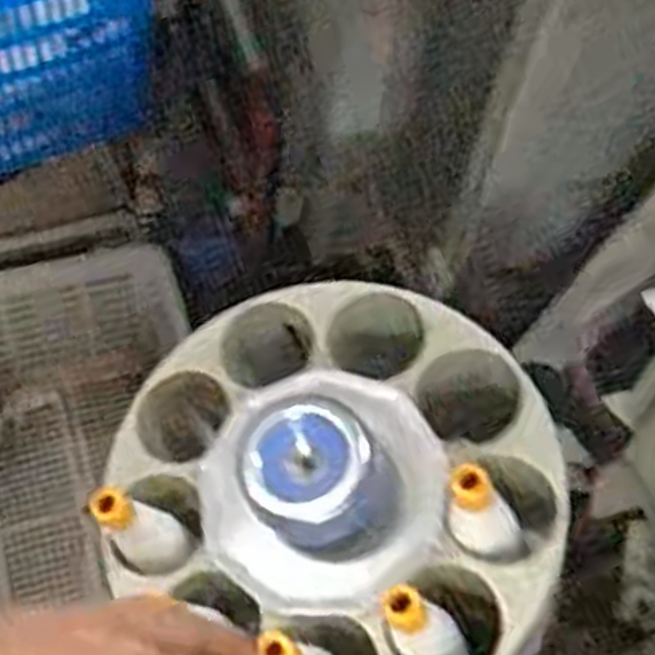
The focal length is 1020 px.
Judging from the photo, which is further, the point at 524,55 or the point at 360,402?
the point at 524,55

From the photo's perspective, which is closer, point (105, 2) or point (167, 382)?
point (167, 382)

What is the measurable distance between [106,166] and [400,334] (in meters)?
0.848

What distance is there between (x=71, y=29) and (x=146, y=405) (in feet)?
1.492

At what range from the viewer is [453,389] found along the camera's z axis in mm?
583

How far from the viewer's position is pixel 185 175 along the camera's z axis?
1.348m

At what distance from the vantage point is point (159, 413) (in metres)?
0.632

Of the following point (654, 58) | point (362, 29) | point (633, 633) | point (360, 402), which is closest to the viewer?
point (360, 402)

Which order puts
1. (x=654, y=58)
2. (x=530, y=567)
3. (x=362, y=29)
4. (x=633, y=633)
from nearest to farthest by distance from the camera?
(x=530, y=567), (x=633, y=633), (x=654, y=58), (x=362, y=29)

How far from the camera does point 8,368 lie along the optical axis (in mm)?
1390

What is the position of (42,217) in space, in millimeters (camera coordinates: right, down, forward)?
(-403, -156, 1412)

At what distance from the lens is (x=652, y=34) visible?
860 millimetres

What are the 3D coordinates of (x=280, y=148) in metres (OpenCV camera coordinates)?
(-0.064, -0.240, 1.361)

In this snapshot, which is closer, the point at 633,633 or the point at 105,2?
the point at 633,633

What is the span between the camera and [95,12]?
35.82 inches

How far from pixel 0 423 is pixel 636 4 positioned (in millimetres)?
995

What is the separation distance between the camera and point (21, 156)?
3.369ft

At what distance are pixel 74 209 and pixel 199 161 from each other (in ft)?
0.676

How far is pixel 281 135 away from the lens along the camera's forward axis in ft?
4.440

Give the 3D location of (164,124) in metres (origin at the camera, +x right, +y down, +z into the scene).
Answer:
(-0.216, -0.270, 1.335)

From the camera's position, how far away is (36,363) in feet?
4.578

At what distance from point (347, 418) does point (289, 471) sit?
42mm

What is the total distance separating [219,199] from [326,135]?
168 mm
